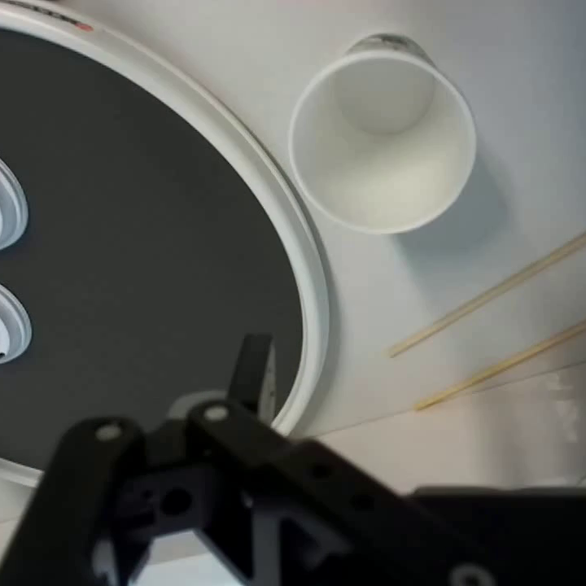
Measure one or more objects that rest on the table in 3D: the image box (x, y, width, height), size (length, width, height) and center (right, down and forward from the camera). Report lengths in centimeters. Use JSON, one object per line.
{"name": "white paper cup", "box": [289, 35, 187, 199], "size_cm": [8.7, 8.4, 11.0], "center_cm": [4.9, -9.8, 32.9]}

